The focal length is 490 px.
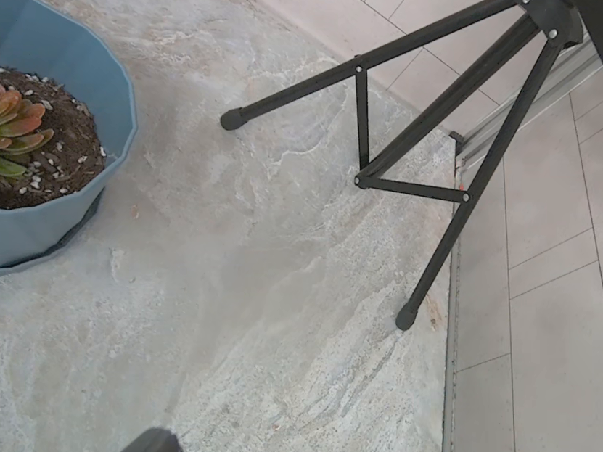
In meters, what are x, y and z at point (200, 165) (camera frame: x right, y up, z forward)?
(-0.089, 0.055, 0.492)

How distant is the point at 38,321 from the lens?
39.1 cm

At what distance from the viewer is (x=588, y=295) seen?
448mm

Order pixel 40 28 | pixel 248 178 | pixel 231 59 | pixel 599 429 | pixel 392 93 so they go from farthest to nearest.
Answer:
1. pixel 392 93
2. pixel 231 59
3. pixel 248 178
4. pixel 599 429
5. pixel 40 28

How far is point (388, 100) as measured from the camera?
0.666 m

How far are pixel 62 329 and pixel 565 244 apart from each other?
0.465m

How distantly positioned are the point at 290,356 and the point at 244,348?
42 mm

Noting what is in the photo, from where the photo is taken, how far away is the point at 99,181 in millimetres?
308

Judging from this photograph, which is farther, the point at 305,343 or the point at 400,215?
the point at 400,215

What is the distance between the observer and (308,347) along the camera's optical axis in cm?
46.8

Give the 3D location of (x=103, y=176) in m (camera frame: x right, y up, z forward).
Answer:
(-0.107, 0.028, 0.307)

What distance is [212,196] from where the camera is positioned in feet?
1.590

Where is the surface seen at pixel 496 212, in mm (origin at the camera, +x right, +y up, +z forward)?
(270, 15, 633)

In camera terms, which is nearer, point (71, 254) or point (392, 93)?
point (71, 254)

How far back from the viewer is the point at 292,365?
45.4cm

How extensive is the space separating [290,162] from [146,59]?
167 mm

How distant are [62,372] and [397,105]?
47.8 centimetres

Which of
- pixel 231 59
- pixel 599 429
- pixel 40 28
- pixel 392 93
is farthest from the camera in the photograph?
pixel 392 93

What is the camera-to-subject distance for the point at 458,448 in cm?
53.4

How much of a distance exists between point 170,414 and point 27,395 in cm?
8.9

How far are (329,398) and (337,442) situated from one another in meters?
0.034

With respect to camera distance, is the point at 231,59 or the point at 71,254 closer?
the point at 71,254

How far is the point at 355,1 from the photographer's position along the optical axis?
23.40 inches
